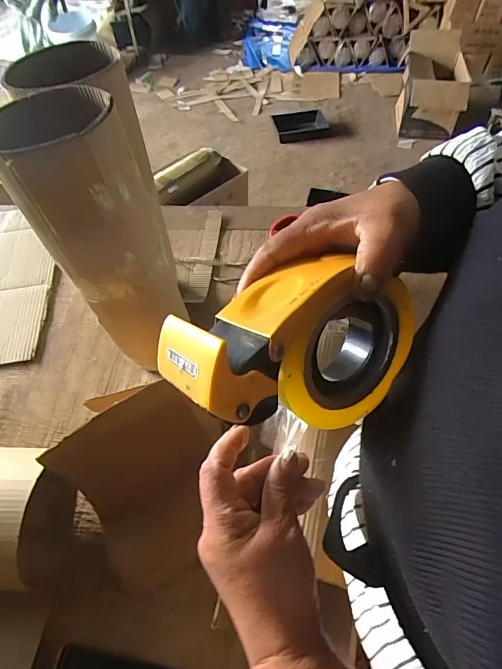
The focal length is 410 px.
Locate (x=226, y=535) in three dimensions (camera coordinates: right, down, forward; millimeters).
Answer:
(-15, 123, 248)

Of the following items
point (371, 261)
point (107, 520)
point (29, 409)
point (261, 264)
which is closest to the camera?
point (371, 261)

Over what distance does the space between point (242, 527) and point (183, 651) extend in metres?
0.40

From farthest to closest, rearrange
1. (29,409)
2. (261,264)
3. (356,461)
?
(29,409) → (356,461) → (261,264)

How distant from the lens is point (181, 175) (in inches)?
53.95

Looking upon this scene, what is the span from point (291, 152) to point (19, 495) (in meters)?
2.18

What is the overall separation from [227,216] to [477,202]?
2.401ft

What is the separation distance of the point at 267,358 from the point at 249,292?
0.190ft

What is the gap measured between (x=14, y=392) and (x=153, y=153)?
69.82 inches

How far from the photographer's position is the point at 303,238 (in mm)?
273

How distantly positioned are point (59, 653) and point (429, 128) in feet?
8.60

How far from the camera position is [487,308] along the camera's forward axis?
19.7 cm

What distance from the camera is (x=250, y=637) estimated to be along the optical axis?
0.24 meters

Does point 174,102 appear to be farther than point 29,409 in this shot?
Yes

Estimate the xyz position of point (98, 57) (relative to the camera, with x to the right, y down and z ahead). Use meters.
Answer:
(-0.199, -0.362, 0.531)

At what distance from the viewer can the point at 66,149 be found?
15.37 inches

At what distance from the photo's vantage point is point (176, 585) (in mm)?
561

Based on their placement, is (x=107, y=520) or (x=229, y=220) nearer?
(x=107, y=520)

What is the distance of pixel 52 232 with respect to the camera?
0.46 meters

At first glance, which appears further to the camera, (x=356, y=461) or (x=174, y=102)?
(x=174, y=102)

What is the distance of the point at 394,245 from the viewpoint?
25.0 centimetres

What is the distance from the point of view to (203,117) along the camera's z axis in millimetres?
2366

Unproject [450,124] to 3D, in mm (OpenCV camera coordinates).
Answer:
(1083, -1143, 2213)
